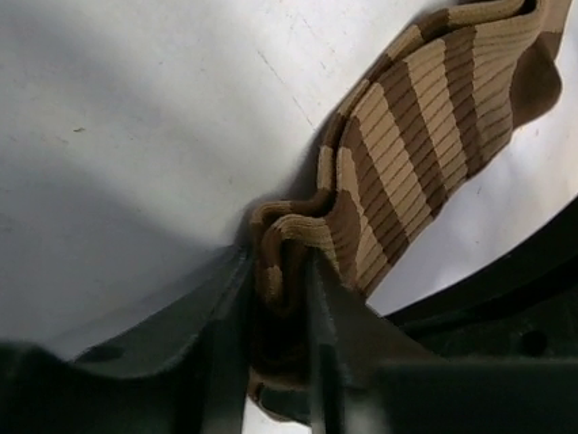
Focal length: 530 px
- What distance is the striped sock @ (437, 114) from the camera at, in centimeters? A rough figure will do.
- I'd estimate 18 centimeters.
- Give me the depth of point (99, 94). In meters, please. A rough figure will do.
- Maybe 0.10 meters.
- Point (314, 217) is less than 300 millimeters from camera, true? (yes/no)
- yes
